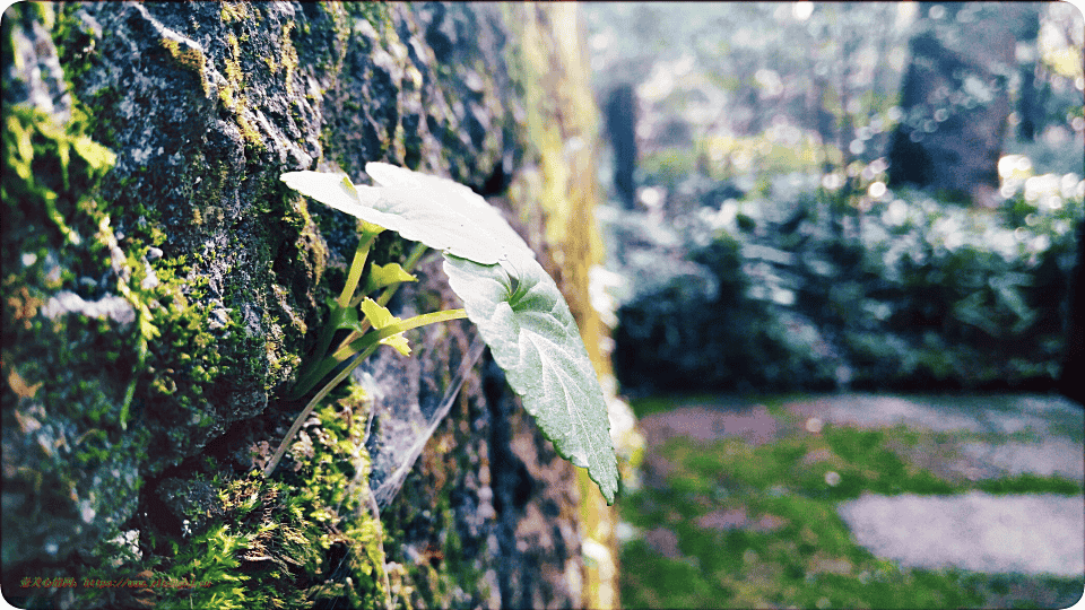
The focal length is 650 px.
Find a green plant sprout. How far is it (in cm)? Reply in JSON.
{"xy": [485, 298], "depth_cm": 10.4}
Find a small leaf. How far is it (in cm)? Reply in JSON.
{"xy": [539, 357], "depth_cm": 10.7}
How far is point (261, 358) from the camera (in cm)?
11.6
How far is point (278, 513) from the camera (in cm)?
11.8
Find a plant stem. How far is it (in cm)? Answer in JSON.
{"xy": [358, 357], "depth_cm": 12.7}
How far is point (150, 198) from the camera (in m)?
0.103
